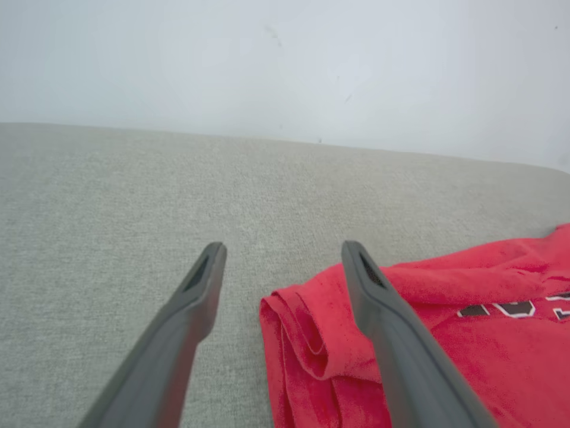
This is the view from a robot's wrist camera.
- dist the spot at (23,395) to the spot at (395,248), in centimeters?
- Around 25.4 centimeters, point to point.
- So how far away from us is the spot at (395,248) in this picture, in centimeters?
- Its depth is about 25.1 centimeters.
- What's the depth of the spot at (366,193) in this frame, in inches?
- I'd say 12.1 inches.
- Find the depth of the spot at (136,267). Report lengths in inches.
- It's roughly 7.4 inches from the lens.
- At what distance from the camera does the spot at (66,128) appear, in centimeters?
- I'd estimate 31.2 centimeters.
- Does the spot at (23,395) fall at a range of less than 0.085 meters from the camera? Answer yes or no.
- no
